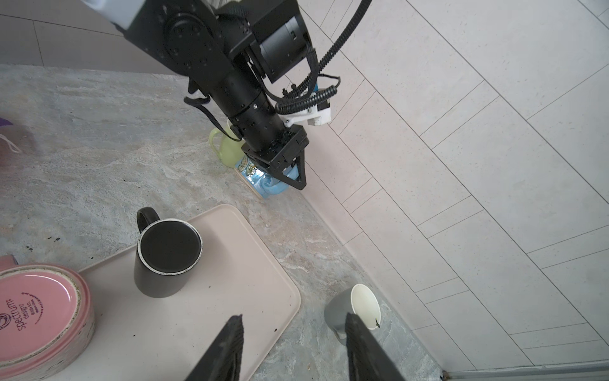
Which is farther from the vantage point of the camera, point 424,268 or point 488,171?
point 424,268

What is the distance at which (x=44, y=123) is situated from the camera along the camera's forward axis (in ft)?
1.244

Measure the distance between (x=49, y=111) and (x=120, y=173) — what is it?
6.37 inches

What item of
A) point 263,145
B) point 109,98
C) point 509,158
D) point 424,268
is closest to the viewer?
point 263,145

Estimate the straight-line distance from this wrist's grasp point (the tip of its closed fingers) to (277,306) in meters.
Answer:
0.368

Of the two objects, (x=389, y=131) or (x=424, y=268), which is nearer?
(x=389, y=131)

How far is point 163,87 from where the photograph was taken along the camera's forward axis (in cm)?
58.6

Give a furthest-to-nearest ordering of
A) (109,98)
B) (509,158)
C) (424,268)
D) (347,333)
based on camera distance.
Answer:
(424,268), (109,98), (509,158), (347,333)

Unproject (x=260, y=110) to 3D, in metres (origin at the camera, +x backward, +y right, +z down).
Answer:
(-0.260, -0.040, -0.109)

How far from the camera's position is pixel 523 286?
462mm

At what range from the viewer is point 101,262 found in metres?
0.310

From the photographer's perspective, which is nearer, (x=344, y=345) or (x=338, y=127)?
(x=344, y=345)

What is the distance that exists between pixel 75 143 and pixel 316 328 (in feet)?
1.886

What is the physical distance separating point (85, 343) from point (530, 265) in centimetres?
75.9

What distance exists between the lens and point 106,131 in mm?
434

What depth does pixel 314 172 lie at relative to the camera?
0.656 meters

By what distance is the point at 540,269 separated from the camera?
1.430ft

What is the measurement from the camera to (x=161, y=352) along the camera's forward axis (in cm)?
30.3

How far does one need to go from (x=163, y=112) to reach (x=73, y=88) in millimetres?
158

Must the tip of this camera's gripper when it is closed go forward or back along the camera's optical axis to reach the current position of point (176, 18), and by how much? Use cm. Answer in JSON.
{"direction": "forward", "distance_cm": 7.0}

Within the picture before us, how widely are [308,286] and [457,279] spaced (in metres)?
0.376

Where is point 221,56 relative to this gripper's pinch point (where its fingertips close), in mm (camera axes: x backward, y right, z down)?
(-103, -65, -180)

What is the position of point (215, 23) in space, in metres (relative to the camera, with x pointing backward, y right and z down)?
(-0.180, -0.066, -0.144)

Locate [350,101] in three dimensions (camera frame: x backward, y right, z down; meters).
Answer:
(-0.532, 0.141, -0.244)

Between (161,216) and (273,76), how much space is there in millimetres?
318

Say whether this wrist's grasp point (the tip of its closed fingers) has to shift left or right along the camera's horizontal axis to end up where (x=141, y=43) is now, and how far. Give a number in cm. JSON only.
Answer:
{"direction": "left", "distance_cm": 12.2}

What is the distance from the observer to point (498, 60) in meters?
0.375
